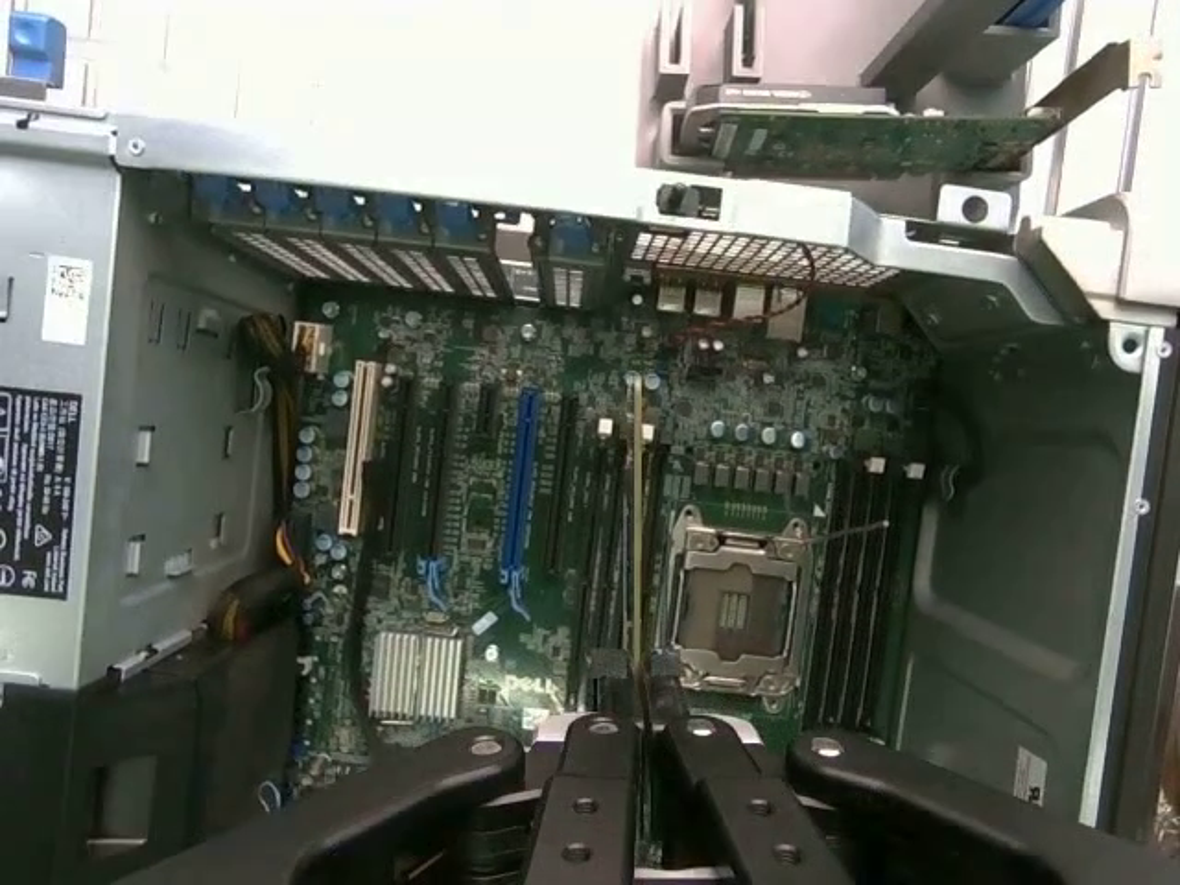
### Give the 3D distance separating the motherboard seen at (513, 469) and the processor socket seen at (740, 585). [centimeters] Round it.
approx 13 cm

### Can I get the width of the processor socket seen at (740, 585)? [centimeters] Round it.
Close to 7 cm.

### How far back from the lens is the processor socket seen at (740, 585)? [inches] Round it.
The processor socket seen at (740, 585) sits about 15 in away.

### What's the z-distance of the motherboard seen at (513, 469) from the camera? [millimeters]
Looks like 366 mm.

